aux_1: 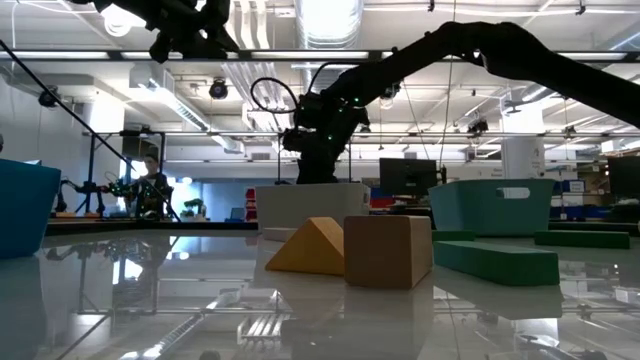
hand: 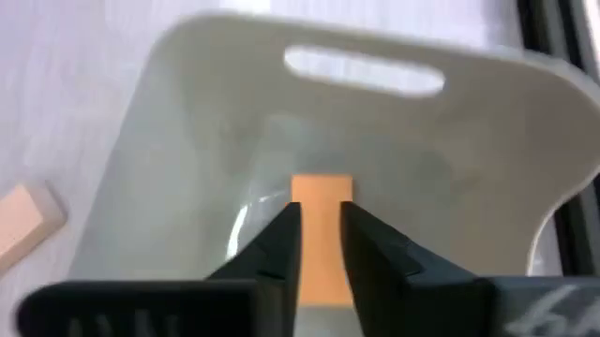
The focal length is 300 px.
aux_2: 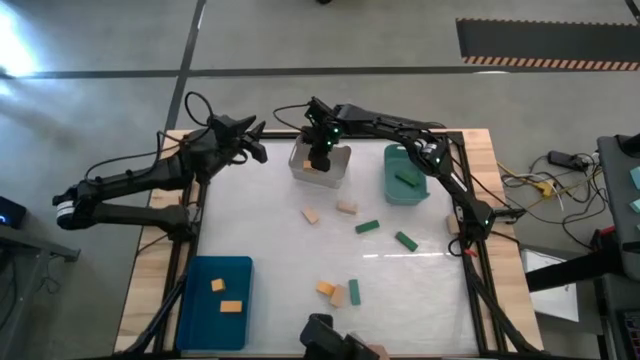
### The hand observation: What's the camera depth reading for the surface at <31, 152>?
Approximately 7.7 inches.

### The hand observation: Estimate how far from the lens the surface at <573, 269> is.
Approximately 5.7 inches.

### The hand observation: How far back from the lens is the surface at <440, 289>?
Approximately 1.9 inches.

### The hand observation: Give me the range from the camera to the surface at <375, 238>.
Approximately 3.1 inches.

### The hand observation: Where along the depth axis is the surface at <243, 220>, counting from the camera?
Approximately 6.7 inches.

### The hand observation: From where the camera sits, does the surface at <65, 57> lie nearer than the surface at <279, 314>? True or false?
False.

